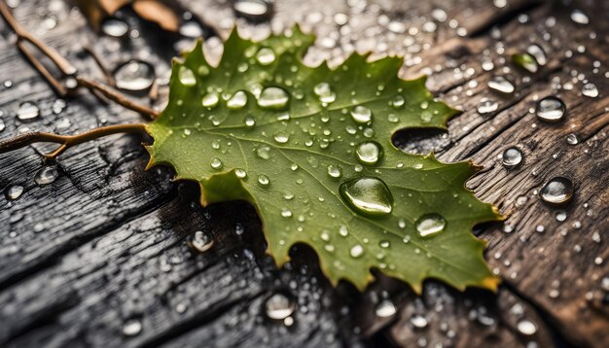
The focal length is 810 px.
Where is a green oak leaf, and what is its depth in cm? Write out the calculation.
Location: (316, 155)
Opposite edges: (173, 73), (497, 280)
Size in the image = √((497 − 173)² + (280 − 73)²) = 384 px
Physical size ≈ 7.5 cm
Distance = focal length × physical size / size in the image = 810 × 7.5 / 384 = 15.8 cm
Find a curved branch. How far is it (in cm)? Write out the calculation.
Location: (117, 97)
Opposite edges: (76, 77), (157, 117)
Size in the image = √((157 − 76)² + (117 − 77)²) = 90 px
Physical size ≈ 1.9 cm
Distance = focal length × physical size / size in the image = 810 × 1.9 / 90 = 17.1 cm
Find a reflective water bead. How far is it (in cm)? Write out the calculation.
Location: (368, 195)
Opposite edges: (340, 186), (392, 205)
Size in the image = √((392 − 340)² + (205 − 186)²) = 55 px
Physical size ≈ 1.0 cm
Distance = focal length × physical size / size in the image = 810 × 1.0 / 55 = 14.7 cm
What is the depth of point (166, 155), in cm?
15.8
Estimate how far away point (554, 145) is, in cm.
17.1
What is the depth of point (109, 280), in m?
0.151
